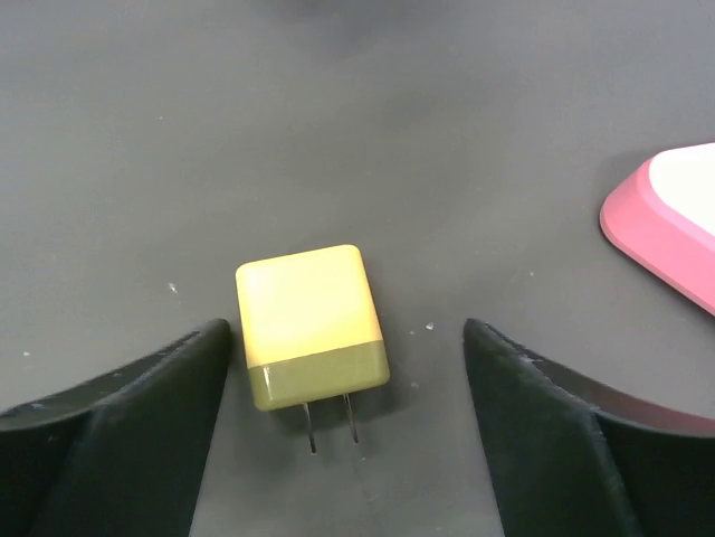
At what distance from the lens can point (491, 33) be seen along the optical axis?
0.629 feet

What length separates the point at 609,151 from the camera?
183 mm

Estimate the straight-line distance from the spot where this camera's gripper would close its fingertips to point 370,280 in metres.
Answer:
0.02

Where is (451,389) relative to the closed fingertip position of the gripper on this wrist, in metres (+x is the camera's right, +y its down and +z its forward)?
(0.037, 0.021, 0.006)

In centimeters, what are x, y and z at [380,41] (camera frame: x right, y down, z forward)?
(1.0, -9.8, 18.6)

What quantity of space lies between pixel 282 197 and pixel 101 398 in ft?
0.33

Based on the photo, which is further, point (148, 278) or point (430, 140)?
point (430, 140)

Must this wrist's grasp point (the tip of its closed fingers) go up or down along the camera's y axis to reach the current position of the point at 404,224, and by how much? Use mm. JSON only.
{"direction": "up", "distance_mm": 38}

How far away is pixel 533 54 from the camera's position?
19.1 centimetres

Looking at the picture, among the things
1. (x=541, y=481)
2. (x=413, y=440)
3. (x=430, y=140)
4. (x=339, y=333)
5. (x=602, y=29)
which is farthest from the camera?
(x=602, y=29)

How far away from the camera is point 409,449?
149 mm

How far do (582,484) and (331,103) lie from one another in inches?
6.09

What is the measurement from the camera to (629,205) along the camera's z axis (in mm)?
154

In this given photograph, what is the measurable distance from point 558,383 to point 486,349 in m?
0.03

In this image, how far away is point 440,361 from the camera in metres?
0.16

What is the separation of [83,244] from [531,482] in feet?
0.52

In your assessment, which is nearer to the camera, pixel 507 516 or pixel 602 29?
pixel 507 516

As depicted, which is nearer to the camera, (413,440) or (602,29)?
(413,440)

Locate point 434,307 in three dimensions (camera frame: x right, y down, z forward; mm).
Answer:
(28, 13, 161)

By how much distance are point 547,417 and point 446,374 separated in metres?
0.07

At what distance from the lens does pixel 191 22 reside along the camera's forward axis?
7.11 inches

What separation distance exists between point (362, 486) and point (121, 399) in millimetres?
91

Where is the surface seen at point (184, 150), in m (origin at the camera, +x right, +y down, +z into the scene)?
(-0.066, -0.047, 0.167)

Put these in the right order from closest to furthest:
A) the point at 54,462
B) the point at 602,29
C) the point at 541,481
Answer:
the point at 54,462 → the point at 541,481 → the point at 602,29

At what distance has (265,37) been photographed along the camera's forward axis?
182 mm

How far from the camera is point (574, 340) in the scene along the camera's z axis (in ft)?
0.53

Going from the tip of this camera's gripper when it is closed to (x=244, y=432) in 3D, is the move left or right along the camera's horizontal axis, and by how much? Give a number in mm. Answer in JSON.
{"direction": "left", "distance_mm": 34}
